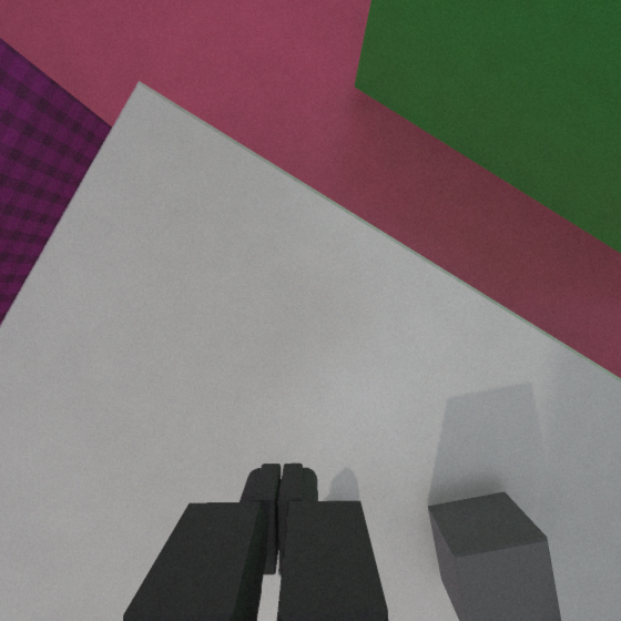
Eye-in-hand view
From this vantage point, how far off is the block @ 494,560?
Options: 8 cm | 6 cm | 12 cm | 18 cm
18 cm
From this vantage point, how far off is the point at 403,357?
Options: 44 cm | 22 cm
22 cm
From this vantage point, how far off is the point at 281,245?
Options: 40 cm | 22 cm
22 cm
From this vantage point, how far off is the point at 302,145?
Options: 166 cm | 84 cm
84 cm
